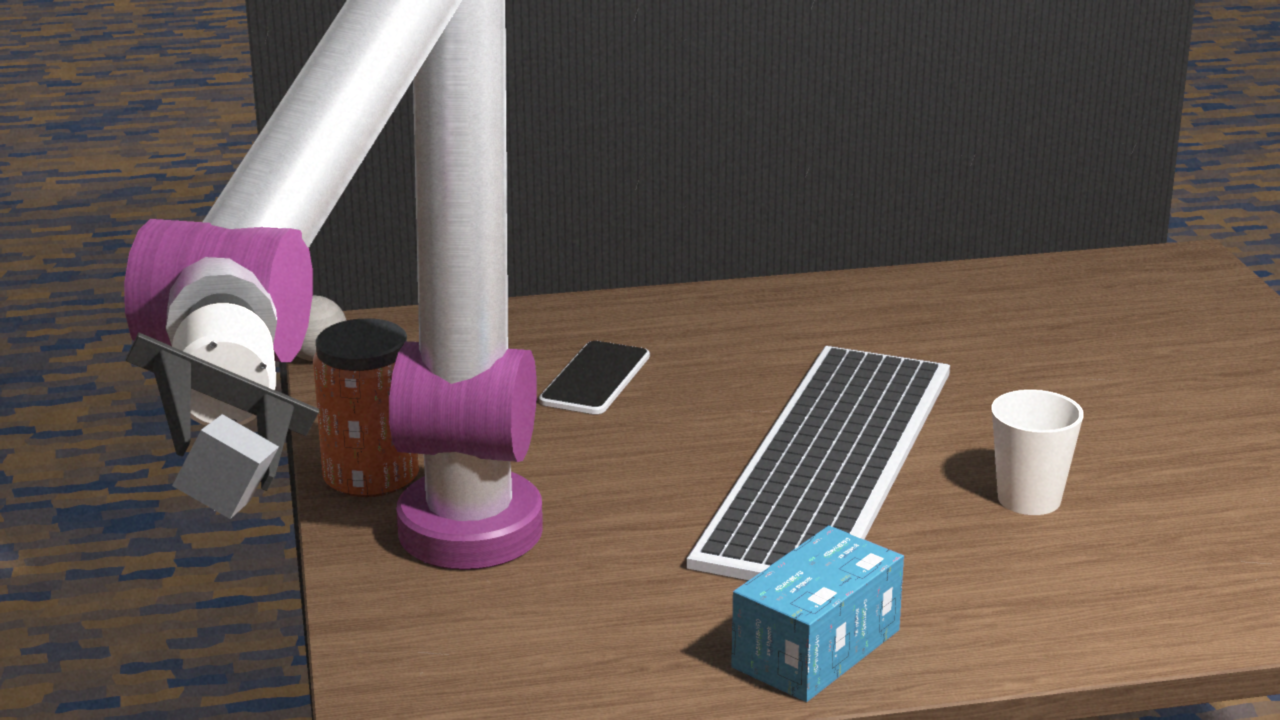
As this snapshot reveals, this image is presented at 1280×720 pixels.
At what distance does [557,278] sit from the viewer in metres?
2.418

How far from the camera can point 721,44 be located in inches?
91.65

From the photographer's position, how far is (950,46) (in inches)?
93.74

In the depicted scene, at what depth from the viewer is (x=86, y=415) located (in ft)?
11.803

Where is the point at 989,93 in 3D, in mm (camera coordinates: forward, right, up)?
(2417, 410, 313)

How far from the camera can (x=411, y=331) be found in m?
2.175

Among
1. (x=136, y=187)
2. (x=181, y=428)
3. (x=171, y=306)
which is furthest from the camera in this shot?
(x=136, y=187)

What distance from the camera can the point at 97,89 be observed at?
203.24 inches

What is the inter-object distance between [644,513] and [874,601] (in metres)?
0.287

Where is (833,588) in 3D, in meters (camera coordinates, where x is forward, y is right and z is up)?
(1.593, 0.150, -0.177)

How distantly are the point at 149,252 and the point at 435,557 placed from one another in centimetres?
43.5

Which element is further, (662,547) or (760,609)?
(662,547)

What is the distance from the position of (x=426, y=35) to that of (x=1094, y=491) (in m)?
0.750

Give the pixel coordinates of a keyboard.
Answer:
(822, 460)

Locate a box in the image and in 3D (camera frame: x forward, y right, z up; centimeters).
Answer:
(816, 612), at (156.3, 13.4, -19.2)

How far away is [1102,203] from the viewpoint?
2509 millimetres

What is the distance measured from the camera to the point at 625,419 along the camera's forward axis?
199.6 cm

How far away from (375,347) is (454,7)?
1.197 feet

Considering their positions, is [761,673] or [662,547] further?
[662,547]
